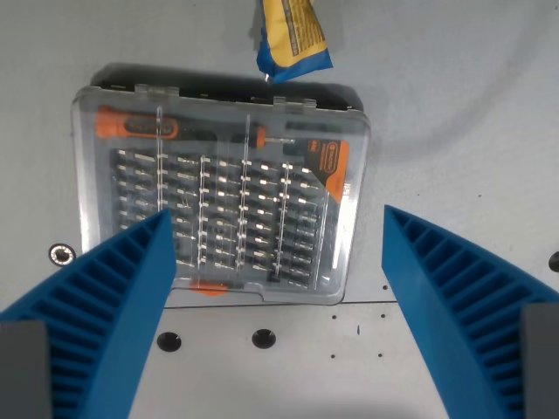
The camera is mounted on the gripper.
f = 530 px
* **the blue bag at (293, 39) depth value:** 10.9 in.
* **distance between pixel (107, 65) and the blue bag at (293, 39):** 4.4 in.
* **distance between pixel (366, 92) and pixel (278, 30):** 2.8 in.
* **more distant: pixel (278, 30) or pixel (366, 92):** Pixel (366, 92).
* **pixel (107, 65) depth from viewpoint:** 12.2 in.
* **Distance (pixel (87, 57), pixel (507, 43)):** 9.6 in.
